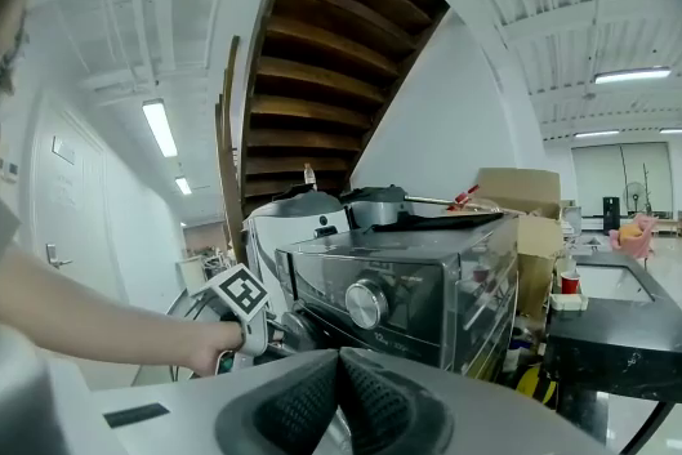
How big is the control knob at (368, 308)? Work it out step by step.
True size: about 6.2 cm
Opposite edges: (356, 282), (377, 326)
Size in the image = sqrt((377 - 356)^2 + (326 - 282)^2) = 49 px
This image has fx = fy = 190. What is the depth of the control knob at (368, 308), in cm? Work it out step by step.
Distance = focal length * true size / size in the image = 190 * 6.2 / 49 = 24.0 cm
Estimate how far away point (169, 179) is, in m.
3.055
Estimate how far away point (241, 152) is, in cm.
133.4
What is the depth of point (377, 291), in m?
0.237
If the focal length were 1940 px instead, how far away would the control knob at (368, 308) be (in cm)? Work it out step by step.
Distance = focal length * true size / size in the image = 1940 * 6.2 / 49 = 245.5 cm
